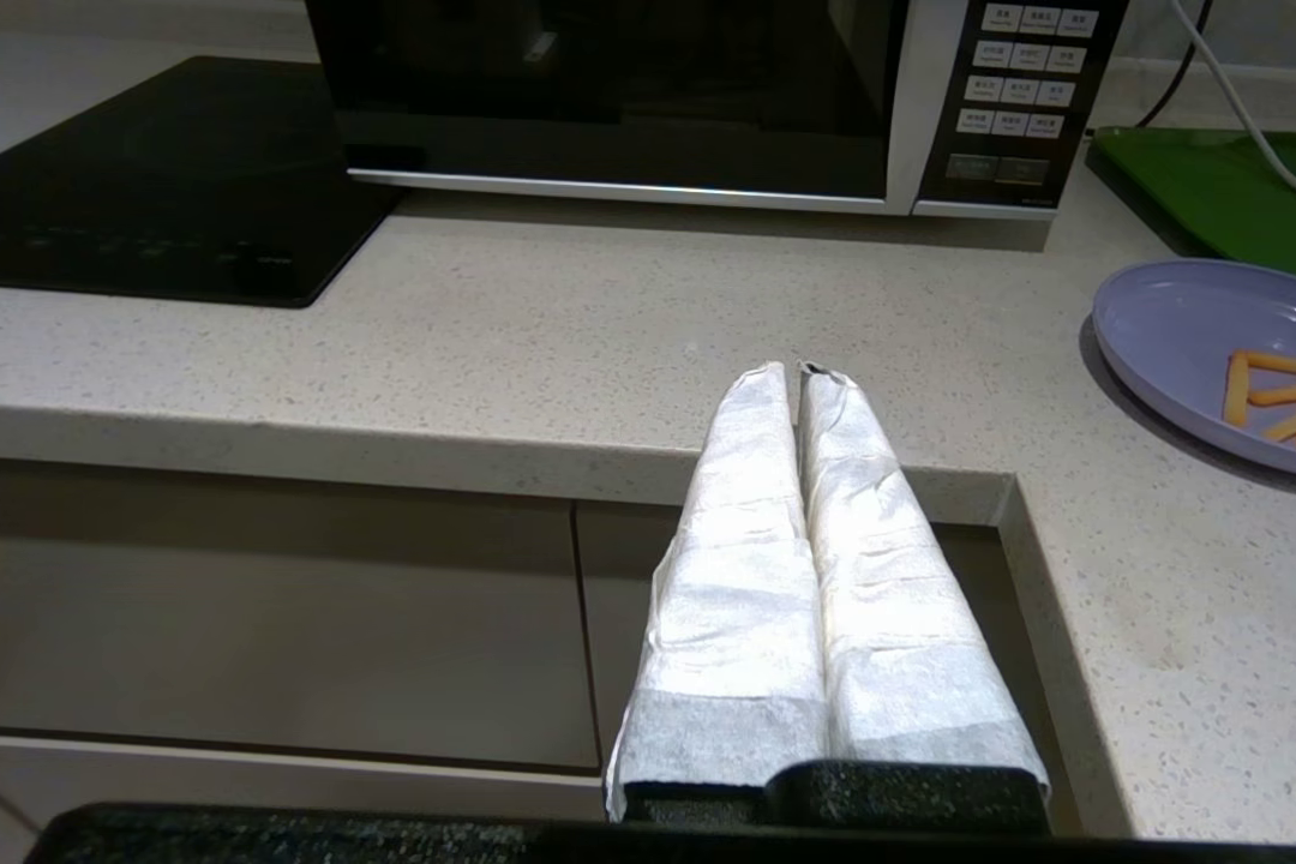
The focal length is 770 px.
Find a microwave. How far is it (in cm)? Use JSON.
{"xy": [844, 106], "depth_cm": 47.2}
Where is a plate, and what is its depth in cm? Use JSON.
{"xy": [1186, 310], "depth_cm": 46.2}
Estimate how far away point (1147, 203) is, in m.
0.57
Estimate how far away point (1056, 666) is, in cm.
30.5
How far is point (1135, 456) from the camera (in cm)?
37.0
